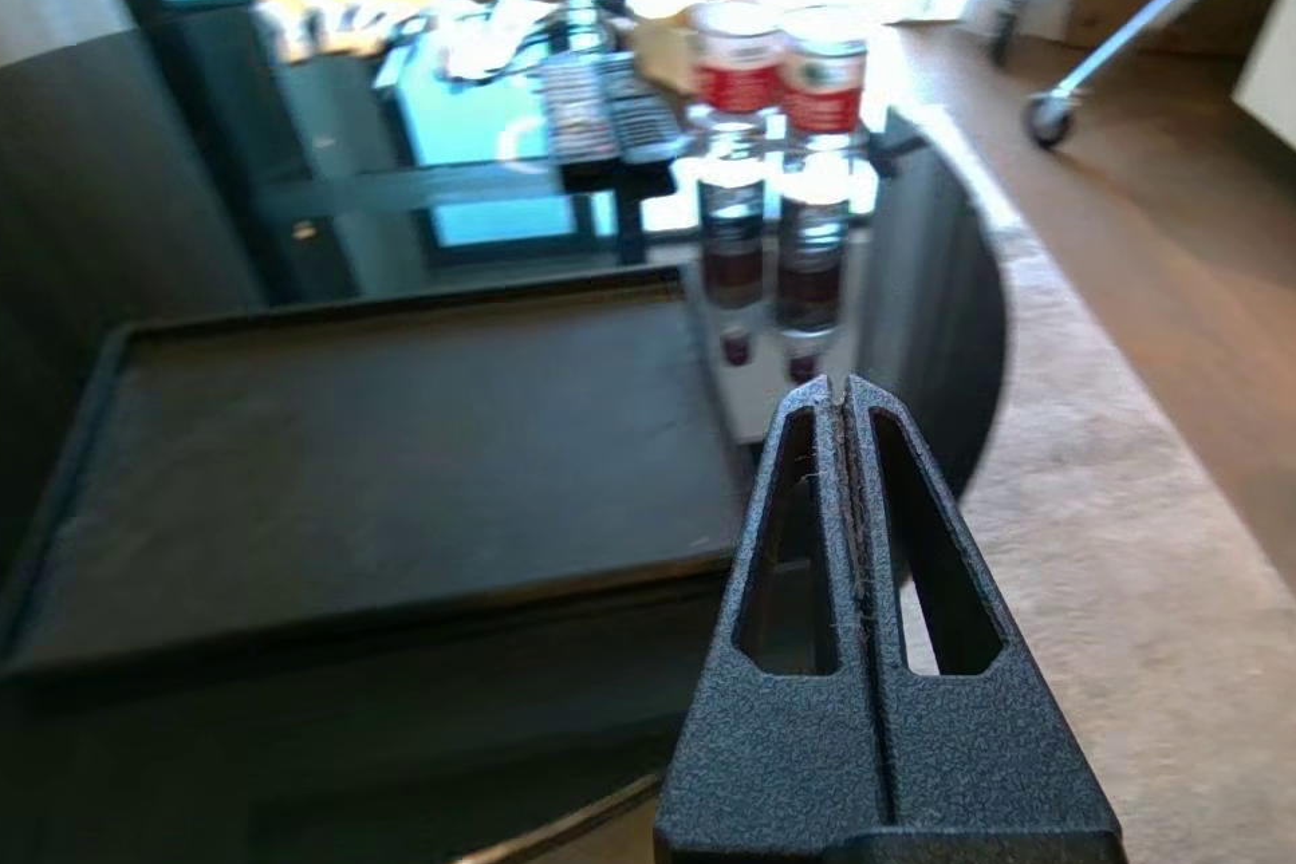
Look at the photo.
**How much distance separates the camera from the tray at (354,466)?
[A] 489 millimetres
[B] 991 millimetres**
A

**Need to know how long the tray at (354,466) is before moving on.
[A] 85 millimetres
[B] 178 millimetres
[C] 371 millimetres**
C

